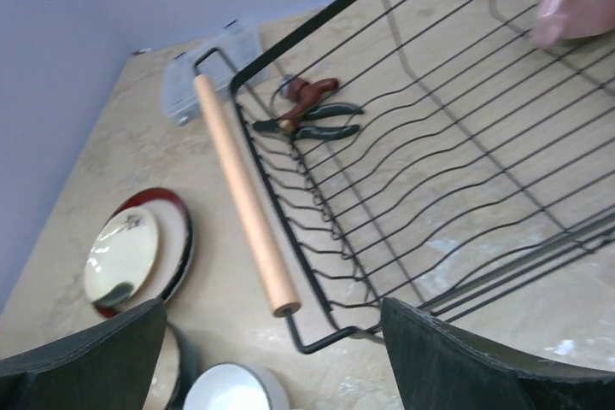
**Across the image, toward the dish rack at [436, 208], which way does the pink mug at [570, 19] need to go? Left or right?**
left

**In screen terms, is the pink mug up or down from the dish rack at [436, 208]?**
up

